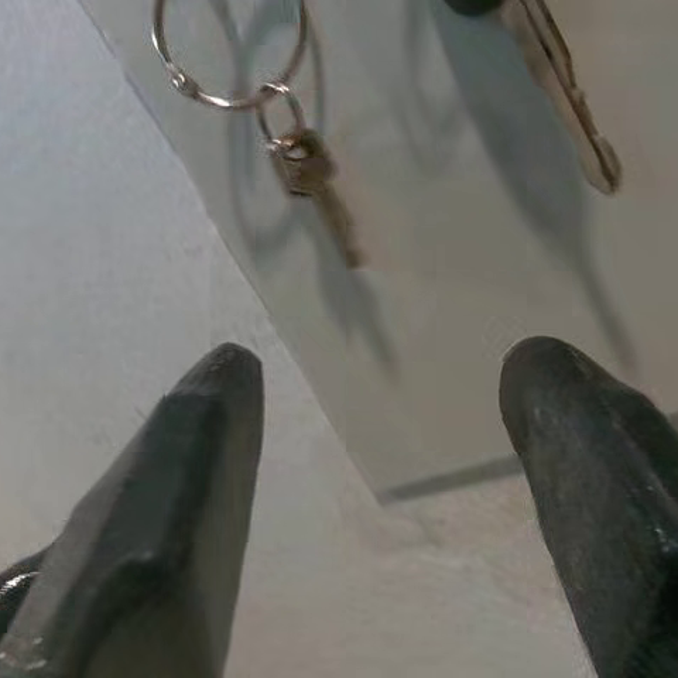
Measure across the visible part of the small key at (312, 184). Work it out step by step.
Physical size: about 3.9 cm
Endpoints: (290, 134), (350, 266)
Size in pixels = sqrt((350 - 290)^2 + (266 - 134)^2) = 145 px
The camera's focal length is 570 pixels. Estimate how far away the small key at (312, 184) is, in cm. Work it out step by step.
Depth = focal length * physical size / size in pixels = 570 * 3.9 / 145 = 15.3 cm
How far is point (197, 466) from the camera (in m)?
0.064
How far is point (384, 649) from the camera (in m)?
0.226
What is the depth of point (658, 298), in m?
0.126
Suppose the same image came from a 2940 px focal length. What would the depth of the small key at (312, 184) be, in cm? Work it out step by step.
Depth = focal length * physical size / size in pixels = 2940 * 3.9 / 145 = 79.1 cm
